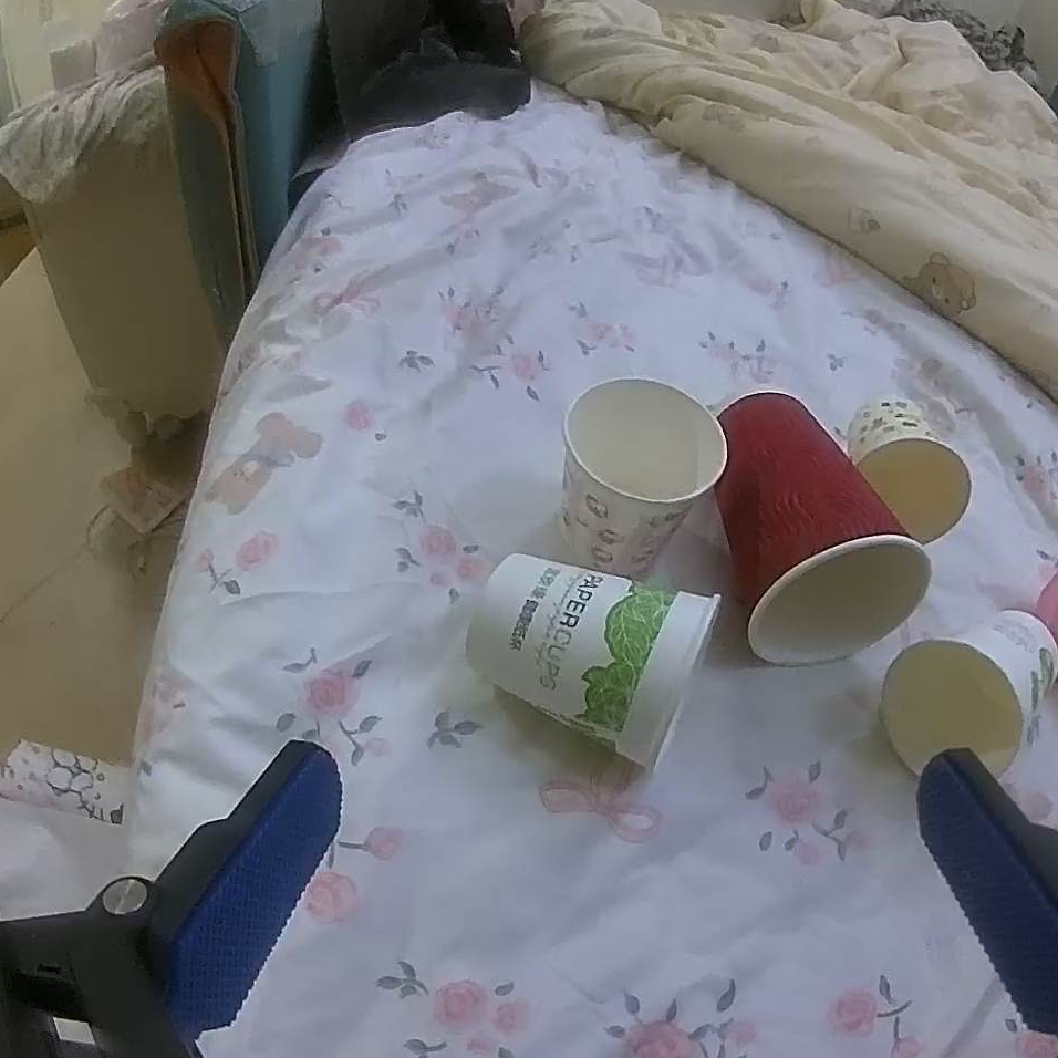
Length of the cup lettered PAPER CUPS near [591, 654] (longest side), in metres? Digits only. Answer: 0.084
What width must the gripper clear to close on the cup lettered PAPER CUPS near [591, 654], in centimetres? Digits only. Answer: 5.7
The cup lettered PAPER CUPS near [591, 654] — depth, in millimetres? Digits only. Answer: 233
